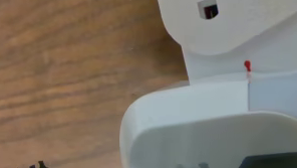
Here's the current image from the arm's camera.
Which object lies further away from the lens, the plug at x=256, y=162 or pixel x=40, y=15?
Pixel x=40, y=15
the depth at pixel x=174, y=12 (cm)? A rough figure will do.
11 centimeters
Tell me how far it is between the plug at x=256, y=162 and pixel x=174, y=12. Measure in cm. A rough figure will do.
6 centimeters
farther from camera: pixel x=28, y=148 or pixel x=202, y=6?
Pixel x=28, y=148
How far into the scene is pixel x=223, y=49, counting from the camera (cm)? A rough figure will do.
10 centimeters
